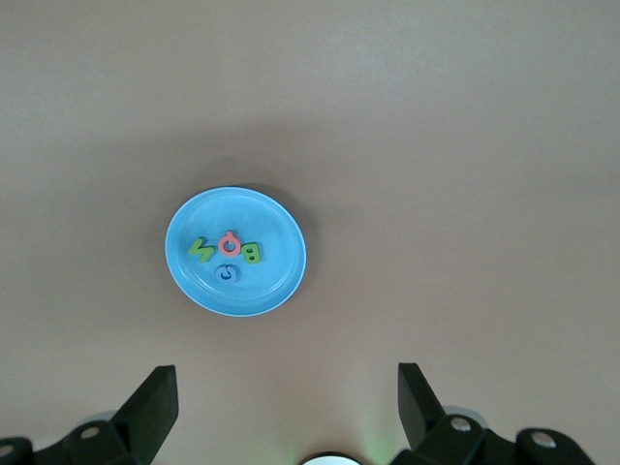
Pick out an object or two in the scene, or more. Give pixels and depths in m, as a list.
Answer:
- blue plate [275, 285]: 0.560 m

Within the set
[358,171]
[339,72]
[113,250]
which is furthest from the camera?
[113,250]

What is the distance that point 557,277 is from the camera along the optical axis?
0.56 meters

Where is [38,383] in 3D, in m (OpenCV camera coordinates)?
(-0.476, 0.259, 0.645)

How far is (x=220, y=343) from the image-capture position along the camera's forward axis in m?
0.61

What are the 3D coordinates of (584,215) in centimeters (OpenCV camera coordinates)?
(38.4, -2.6, 52.3)

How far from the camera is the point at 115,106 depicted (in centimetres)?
48.4

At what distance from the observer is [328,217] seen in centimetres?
53.1

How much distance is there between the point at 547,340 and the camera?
595 millimetres

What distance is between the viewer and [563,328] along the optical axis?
58.8 cm

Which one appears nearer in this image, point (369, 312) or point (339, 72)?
point (339, 72)

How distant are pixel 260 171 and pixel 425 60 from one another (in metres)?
0.25

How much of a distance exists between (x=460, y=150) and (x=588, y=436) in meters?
0.58

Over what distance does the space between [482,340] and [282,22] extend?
1.793ft

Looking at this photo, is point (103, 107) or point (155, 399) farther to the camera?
point (103, 107)

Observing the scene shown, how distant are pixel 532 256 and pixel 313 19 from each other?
1.455ft

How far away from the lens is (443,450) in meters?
0.09

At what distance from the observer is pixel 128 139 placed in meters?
0.50
